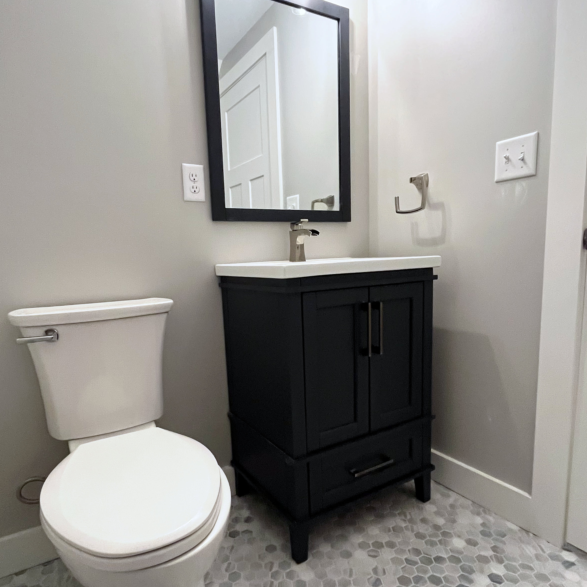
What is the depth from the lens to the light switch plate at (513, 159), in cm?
109.5
